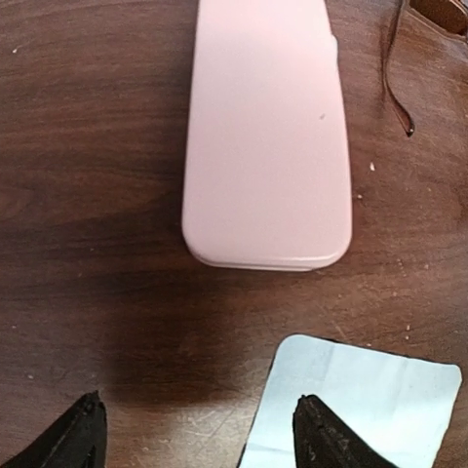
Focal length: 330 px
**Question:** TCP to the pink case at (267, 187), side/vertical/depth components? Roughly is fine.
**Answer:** right 3 cm / up 5 cm / forward 6 cm

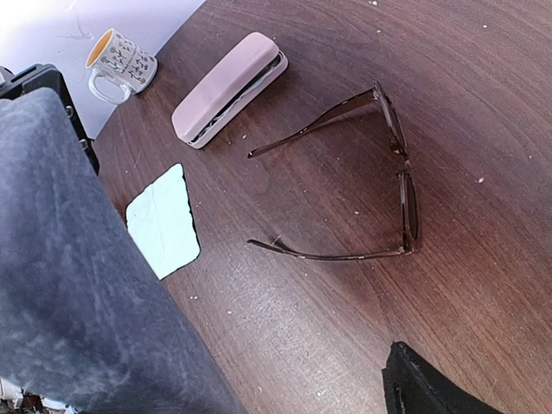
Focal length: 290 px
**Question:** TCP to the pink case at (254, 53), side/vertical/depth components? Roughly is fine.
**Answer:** left 3 cm / up 12 cm / forward 29 cm

